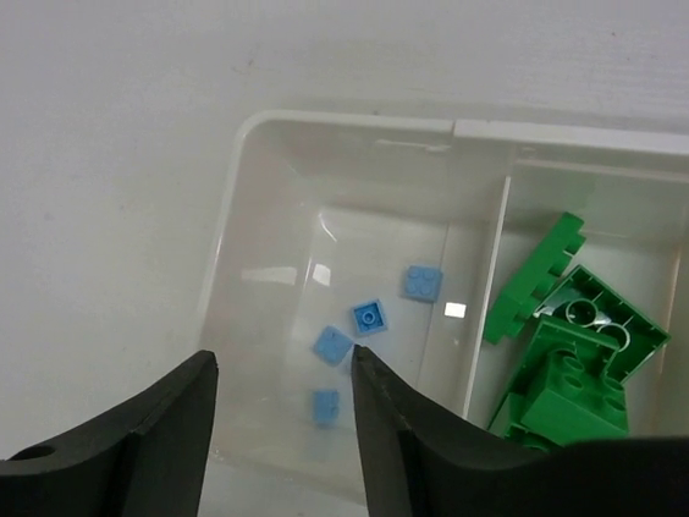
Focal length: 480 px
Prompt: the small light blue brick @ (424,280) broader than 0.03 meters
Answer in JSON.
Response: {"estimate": false}

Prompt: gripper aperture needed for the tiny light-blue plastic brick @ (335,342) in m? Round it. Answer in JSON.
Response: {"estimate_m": 0.02}

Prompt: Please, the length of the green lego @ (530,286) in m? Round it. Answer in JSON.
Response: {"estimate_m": 0.07}

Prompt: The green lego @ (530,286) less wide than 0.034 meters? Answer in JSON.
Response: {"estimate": true}

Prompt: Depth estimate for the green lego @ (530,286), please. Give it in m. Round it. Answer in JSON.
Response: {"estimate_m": 0.19}

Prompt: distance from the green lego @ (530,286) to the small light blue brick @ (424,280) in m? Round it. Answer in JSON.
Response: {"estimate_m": 0.06}

